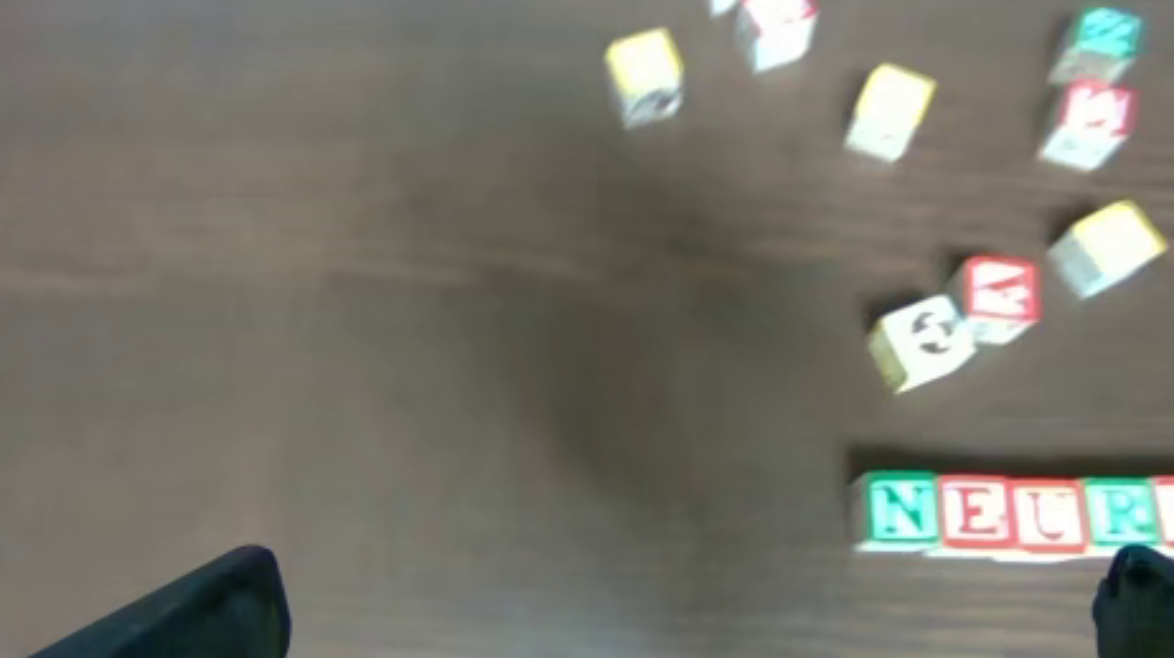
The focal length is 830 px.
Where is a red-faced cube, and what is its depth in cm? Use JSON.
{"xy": [776, 6], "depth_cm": 43.0}
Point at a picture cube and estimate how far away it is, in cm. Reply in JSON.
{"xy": [641, 57], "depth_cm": 41.3}
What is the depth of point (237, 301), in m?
0.395
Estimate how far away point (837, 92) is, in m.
0.448
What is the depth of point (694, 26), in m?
0.463
